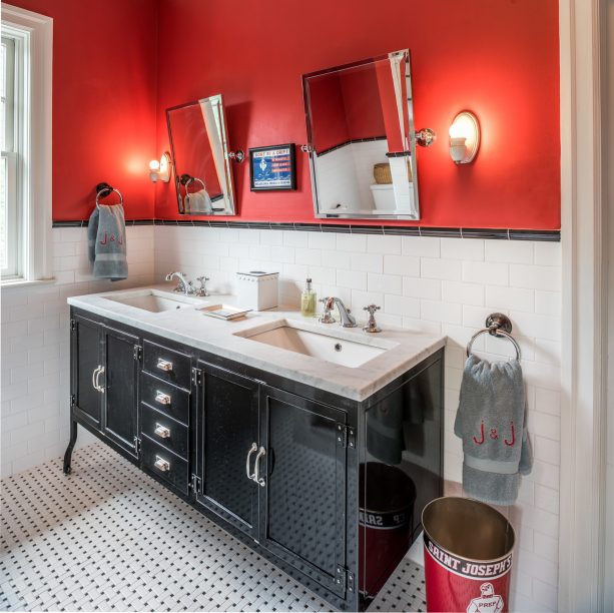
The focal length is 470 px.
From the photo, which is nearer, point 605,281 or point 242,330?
point 605,281

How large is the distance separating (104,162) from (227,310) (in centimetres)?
141

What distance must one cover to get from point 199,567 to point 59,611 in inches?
22.3

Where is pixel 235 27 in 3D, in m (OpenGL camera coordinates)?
(-0.42, 1.64, -2.78)

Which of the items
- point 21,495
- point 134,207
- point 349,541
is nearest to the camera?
point 349,541

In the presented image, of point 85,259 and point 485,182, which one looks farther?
point 85,259

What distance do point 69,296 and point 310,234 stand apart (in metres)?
1.65

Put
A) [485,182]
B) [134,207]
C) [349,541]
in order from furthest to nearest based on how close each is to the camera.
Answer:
[134,207], [485,182], [349,541]

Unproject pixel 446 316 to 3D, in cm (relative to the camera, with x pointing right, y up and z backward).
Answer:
(61, -4, -206)

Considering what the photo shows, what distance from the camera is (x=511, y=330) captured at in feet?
6.18

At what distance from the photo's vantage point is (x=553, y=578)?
1858 mm

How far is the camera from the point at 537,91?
1.75 m

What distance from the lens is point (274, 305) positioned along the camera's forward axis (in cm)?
266

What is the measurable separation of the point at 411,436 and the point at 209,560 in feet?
3.70

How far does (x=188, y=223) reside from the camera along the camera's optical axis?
3230 millimetres

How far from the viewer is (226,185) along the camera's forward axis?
291cm

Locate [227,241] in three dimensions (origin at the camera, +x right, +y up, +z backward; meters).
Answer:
(-0.50, 0.41, -3.00)

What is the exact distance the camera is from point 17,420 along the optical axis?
288cm

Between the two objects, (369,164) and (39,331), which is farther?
(39,331)

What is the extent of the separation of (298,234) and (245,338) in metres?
0.75

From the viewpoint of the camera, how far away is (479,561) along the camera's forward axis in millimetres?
1600

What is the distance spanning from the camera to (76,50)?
2904 millimetres

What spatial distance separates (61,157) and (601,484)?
3.24 meters
